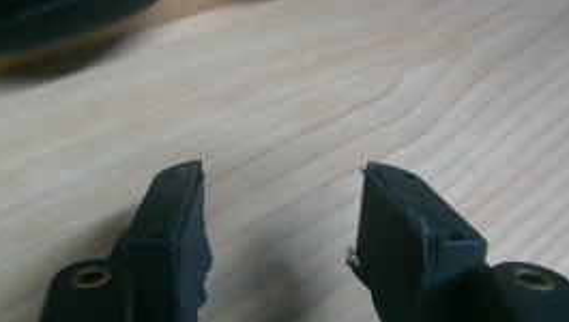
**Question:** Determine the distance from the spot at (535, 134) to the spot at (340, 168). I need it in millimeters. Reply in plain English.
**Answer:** The actual distance between the spot at (535, 134) and the spot at (340, 168) is close to 76 mm.

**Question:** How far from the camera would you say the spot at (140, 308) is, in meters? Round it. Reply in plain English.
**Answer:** Seen from the camera, the spot at (140, 308) lies at a depth of 0.07 m.

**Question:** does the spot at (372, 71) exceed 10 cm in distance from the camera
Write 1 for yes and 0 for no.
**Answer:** 1

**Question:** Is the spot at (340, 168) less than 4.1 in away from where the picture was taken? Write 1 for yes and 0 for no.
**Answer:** 0

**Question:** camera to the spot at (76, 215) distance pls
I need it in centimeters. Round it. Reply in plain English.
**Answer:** In camera coordinates, the spot at (76, 215) has a depth of 12 cm.

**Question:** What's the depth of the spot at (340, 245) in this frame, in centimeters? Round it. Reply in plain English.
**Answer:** From where the picture was taken, the spot at (340, 245) is about 13 cm away.

